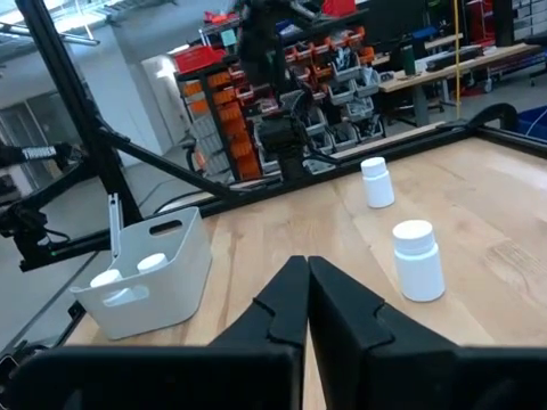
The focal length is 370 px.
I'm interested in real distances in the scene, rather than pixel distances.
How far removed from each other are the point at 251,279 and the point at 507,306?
29.4 centimetres

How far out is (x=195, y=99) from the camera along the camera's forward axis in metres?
2.94

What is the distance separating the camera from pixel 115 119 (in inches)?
210.44

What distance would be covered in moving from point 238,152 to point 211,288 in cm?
266.4

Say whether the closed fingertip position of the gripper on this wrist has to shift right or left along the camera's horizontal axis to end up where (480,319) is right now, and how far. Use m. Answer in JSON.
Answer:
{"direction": "right", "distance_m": 0.170}

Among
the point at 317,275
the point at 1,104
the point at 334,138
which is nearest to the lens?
the point at 317,275

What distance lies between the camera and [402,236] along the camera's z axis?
0.35 meters

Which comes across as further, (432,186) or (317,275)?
(432,186)

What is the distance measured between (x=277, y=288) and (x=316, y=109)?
269.3 centimetres

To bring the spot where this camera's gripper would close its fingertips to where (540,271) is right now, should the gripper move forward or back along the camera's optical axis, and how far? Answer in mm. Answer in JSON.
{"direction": "forward", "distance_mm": 242}

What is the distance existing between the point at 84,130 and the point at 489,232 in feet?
2.28

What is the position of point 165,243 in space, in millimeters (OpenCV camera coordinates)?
(-176, 62, 600)

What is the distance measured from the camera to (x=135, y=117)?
5369 mm

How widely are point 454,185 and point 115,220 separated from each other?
2.020ft

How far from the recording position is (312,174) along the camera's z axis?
77.6cm

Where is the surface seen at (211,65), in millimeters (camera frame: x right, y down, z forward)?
(-449, -1007, 2657)

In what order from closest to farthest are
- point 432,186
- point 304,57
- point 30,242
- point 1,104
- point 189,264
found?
point 189,264, point 432,186, point 30,242, point 304,57, point 1,104

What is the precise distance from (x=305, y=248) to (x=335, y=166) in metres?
0.30

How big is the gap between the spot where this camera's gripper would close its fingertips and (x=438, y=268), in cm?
28.7

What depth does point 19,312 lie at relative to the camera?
106.86 inches

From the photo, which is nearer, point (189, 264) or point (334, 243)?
point (189, 264)

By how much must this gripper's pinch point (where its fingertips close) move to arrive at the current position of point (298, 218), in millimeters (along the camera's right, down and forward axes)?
(33, 4, 532)

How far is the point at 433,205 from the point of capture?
0.53 meters

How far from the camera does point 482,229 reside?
44.3cm

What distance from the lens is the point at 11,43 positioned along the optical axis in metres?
4.87

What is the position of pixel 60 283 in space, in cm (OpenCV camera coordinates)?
(-177.4, 65.1, 303.0)

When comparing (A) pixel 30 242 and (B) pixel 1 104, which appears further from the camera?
(B) pixel 1 104
